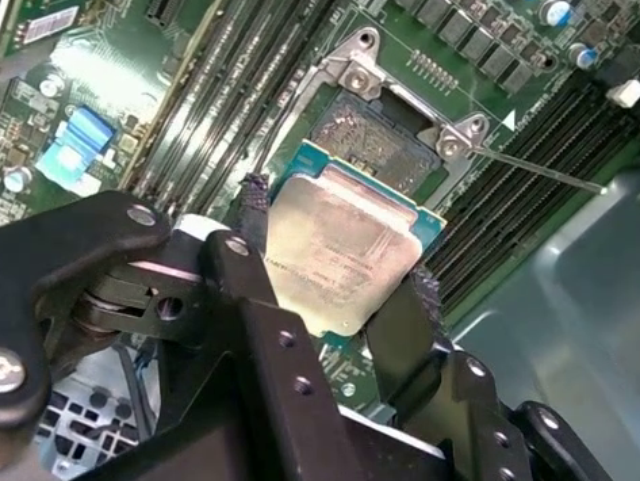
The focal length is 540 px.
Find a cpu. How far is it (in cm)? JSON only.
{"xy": [344, 243], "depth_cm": 14.4}
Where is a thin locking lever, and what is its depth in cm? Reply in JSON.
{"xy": [570, 180], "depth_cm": 22.1}
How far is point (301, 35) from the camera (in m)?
0.196
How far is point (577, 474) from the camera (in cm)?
9.9
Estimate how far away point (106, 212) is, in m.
0.100
